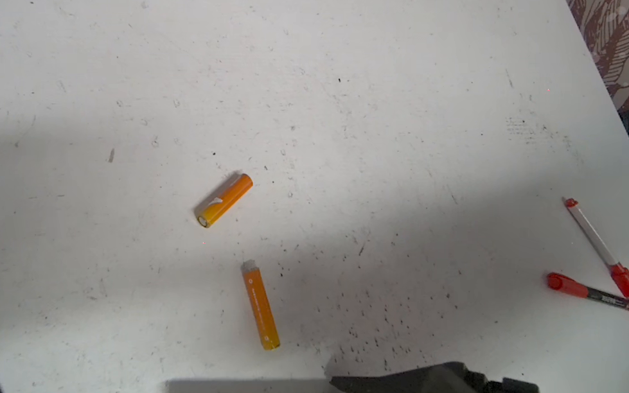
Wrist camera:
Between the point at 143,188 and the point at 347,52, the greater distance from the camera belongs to the point at 347,52.
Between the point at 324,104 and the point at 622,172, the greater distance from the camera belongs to the point at 622,172.
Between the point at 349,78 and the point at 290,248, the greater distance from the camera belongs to the point at 349,78.
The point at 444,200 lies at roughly 410mm from the camera.
